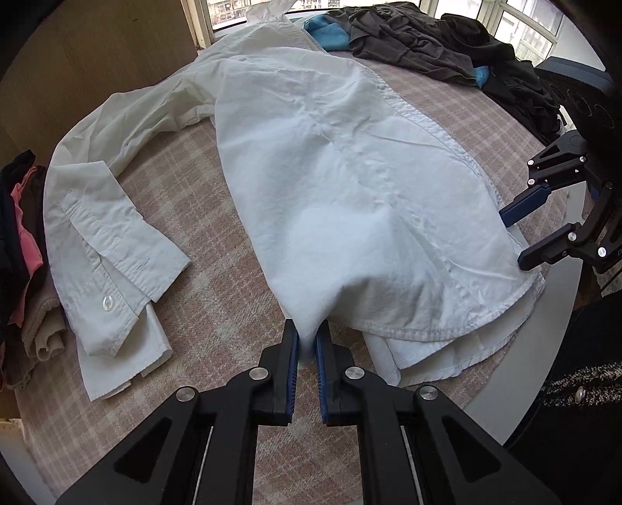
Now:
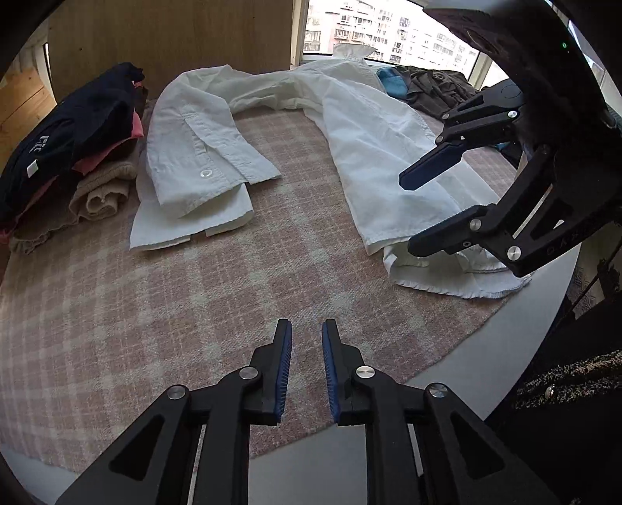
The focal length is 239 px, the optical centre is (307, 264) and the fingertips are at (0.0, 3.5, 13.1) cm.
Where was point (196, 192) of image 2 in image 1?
[107, 337]
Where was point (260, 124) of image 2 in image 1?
[160, 166]
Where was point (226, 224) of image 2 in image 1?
[152, 365]
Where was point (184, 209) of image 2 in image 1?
[109, 354]
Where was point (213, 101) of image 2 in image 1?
[92, 172]
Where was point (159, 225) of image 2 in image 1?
[100, 368]
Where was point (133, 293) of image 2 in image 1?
[116, 437]
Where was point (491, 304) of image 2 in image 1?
[496, 358]
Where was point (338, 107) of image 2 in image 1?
[236, 116]
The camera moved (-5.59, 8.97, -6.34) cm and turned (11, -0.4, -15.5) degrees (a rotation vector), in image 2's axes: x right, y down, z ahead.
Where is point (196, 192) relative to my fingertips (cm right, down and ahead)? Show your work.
Same point in image 1: (107, 337)
Lens distortion: too large to triangulate
Depth ≈ 17.2 cm
Right of the camera ≈ -9.0 cm
Down from the camera ≈ -5.8 cm
Offset = (right, down, depth) - fingertips = (-9.0, -5.8, 17.2) - (0.0, 3.5, 13.1) = (-9.0, -9.3, 4.1) cm
Between the fingers? no
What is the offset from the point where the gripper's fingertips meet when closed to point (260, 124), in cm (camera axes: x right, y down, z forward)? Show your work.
Same point in image 1: (160, 166)
Lens distortion: too large to triangulate
Depth ≈ 26.8 cm
Right of the camera ≈ -6.1 cm
Down from the camera ≈ -18.1 cm
Offset = (right, down, depth) - fingertips = (-6.1, -18.1, 26.8) - (0.0, 3.5, 13.1) = (-6.1, -21.6, 13.7) cm
Between the fingers? no
